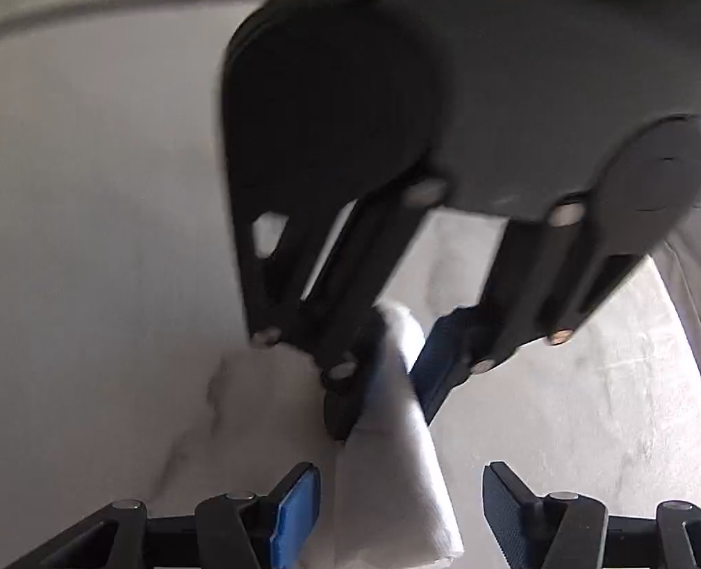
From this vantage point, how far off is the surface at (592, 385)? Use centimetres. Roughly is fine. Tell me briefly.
Roughly 28 centimetres from the viewpoint.
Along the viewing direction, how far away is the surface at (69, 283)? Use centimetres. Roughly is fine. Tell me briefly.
It's roughly 17 centimetres from the lens.
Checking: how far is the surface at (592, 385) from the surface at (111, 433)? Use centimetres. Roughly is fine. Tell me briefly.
Just about 26 centimetres.
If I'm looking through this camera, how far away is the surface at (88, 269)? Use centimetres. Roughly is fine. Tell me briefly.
It's roughly 18 centimetres from the lens.
